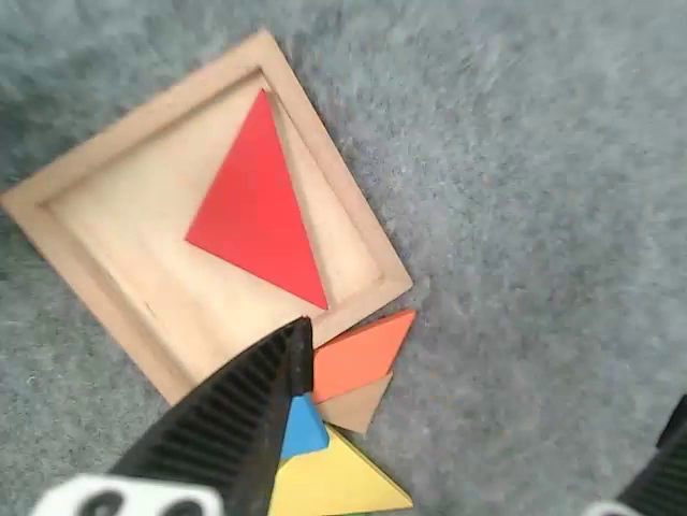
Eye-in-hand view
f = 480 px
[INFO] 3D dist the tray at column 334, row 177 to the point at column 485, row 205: 7.8 centimetres.
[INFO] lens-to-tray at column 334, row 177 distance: 21.0 centimetres.
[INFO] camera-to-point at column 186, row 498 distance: 7.1 centimetres.
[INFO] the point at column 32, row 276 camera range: 20.4 centimetres.
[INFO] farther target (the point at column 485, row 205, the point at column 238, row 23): The point at column 485, row 205.
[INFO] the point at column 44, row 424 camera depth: 21.6 centimetres.
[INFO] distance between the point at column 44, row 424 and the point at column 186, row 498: 18.8 centimetres.
